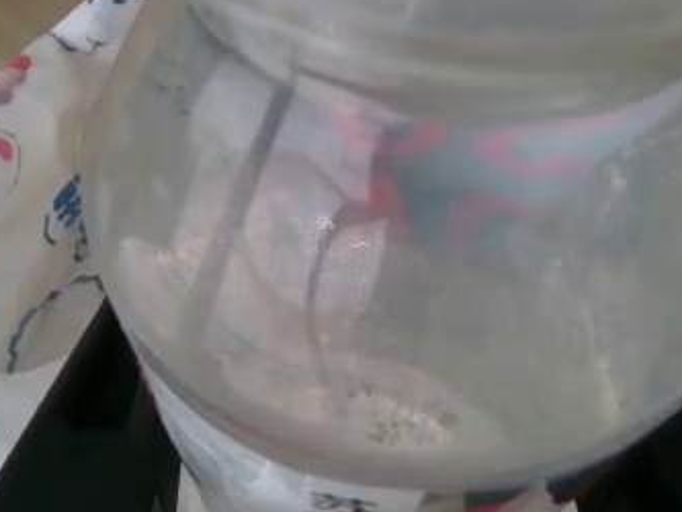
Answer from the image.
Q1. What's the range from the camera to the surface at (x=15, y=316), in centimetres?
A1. 23.1 centimetres

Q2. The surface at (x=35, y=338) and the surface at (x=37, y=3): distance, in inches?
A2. 11.4 inches

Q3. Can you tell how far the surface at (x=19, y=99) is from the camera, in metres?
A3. 0.256 metres

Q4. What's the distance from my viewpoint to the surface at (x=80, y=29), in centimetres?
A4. 28.1 centimetres

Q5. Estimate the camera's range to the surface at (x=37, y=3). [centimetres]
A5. 42.5 centimetres

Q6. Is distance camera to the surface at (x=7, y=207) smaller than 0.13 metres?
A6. no

